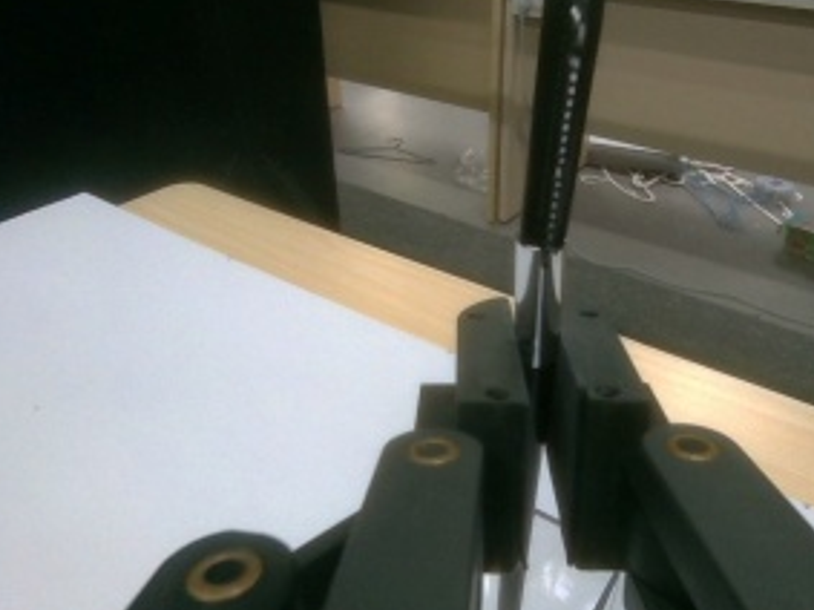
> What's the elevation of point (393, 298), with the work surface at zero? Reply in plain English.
It's 0.000 m up.
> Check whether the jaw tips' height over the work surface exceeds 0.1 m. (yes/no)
Yes.
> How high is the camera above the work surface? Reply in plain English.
The camera is at 0.241 m.
